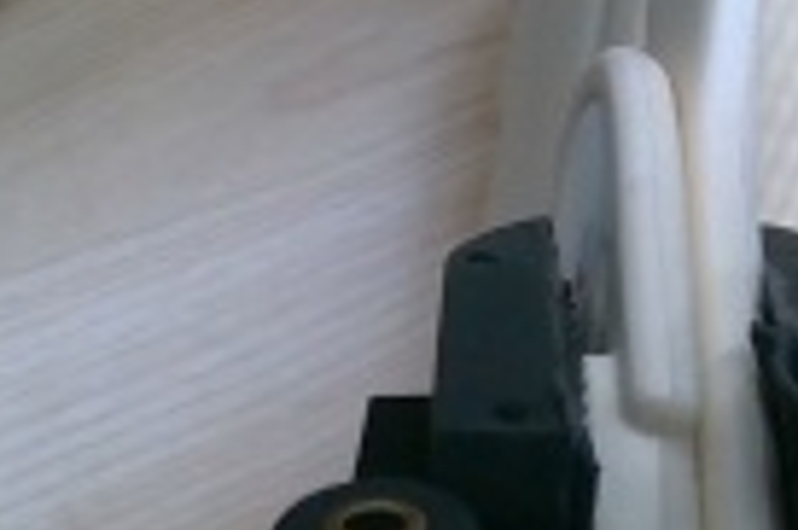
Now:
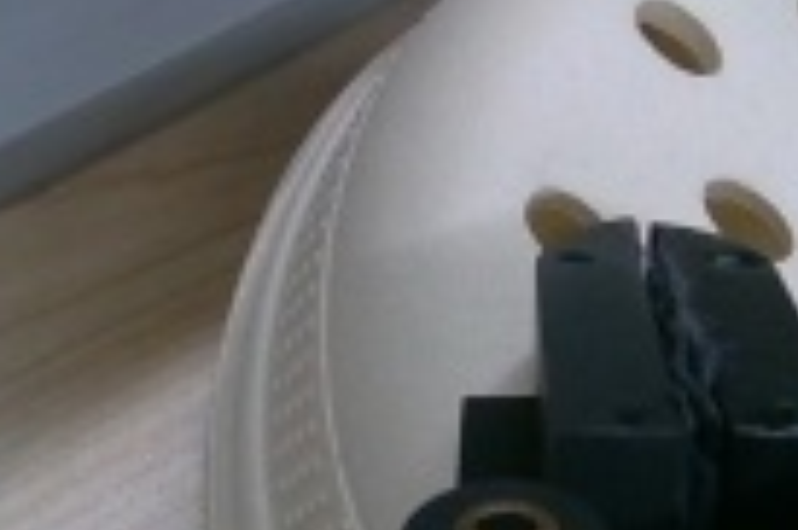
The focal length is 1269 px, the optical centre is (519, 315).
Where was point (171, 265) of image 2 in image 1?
out of view
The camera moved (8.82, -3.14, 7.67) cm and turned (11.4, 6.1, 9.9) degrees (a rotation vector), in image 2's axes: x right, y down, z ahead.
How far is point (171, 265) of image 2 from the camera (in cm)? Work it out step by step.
In image 1: out of view, so can't triangulate
Depth by eye ~ 17.3 cm
